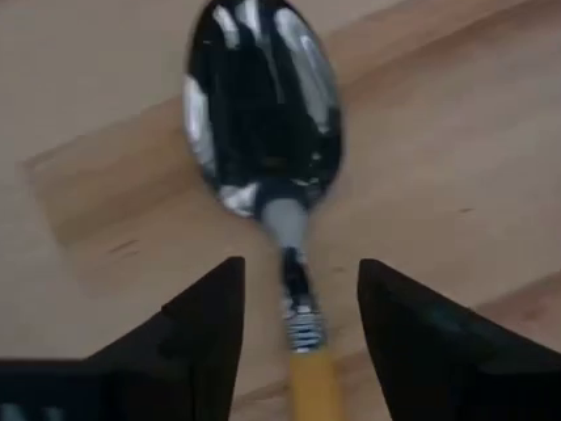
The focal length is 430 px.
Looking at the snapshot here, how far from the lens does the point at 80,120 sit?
0.378 ft

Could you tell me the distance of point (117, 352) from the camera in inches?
2.34

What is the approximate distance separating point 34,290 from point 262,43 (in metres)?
0.095

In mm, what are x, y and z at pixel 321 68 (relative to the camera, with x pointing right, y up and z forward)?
(10, 34, 103)

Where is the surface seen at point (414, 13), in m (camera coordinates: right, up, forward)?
(0.037, 0.054, 0.117)

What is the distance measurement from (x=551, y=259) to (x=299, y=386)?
86mm

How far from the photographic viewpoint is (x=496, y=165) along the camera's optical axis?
4.95 inches

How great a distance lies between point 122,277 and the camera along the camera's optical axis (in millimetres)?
123

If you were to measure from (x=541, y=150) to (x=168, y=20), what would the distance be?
0.113 meters

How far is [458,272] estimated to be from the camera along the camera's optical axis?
0.130 metres

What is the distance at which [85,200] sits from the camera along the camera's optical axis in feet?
0.390

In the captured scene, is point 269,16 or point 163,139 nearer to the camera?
point 269,16

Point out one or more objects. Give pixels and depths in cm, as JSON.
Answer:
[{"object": "spoon", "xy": [266, 112], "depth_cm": 10.5}]

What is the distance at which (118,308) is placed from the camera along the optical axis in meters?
0.125

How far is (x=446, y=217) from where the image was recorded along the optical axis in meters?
0.127

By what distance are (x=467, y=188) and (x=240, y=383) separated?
0.090 meters

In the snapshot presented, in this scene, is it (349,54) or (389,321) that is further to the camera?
(349,54)

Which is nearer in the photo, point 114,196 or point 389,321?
point 389,321
